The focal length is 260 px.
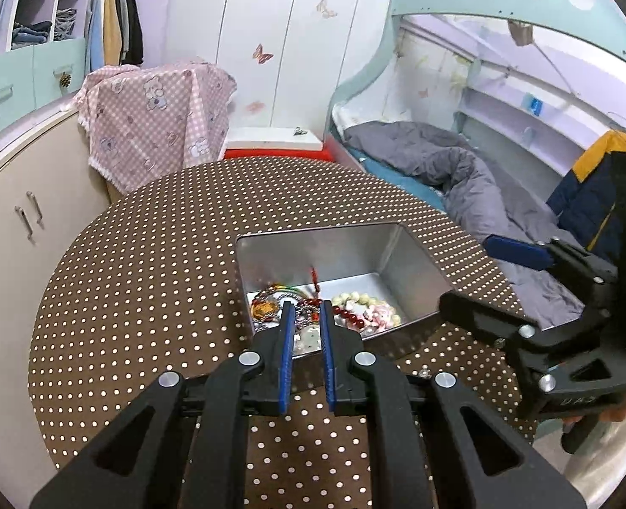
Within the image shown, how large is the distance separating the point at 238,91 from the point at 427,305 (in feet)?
5.305

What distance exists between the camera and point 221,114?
44.98 inches

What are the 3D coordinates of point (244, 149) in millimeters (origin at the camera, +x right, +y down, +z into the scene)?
(-372, -570, 1316)

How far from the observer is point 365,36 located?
121.4cm

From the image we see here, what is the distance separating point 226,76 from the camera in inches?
43.14

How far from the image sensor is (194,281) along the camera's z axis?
21.6 cm

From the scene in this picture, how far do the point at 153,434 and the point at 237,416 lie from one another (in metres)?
0.022

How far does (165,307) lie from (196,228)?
0.105 metres

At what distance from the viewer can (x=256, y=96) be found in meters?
1.373

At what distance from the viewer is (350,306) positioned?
21.7cm

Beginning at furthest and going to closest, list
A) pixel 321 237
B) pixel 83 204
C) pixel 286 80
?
pixel 286 80 > pixel 83 204 > pixel 321 237

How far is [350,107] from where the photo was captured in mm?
1519

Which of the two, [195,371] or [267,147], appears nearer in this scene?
[195,371]

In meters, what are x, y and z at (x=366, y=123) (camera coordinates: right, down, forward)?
(0.325, -0.784, 1.416)

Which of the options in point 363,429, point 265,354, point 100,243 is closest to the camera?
point 265,354

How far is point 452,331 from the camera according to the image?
0.222m

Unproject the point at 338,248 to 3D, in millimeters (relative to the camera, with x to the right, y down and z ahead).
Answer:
(21, -5, 214)

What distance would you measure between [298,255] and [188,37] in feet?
5.269

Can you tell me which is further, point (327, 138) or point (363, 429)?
point (327, 138)

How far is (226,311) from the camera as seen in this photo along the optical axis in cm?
20.2

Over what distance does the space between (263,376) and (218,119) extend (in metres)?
1.358

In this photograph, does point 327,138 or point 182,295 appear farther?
point 327,138

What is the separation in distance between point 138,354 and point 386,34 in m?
1.932
